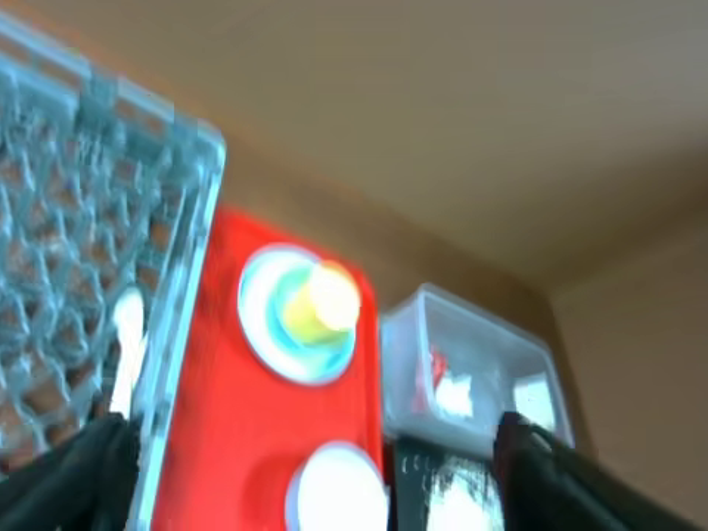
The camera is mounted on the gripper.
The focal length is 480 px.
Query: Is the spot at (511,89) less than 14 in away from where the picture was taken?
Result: No.
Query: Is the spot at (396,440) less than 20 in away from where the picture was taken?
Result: No.
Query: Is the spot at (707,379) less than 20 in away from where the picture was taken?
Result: No.
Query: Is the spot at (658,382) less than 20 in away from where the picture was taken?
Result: No.
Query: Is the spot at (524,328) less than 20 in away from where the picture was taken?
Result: No.
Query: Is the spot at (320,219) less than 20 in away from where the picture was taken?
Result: No.
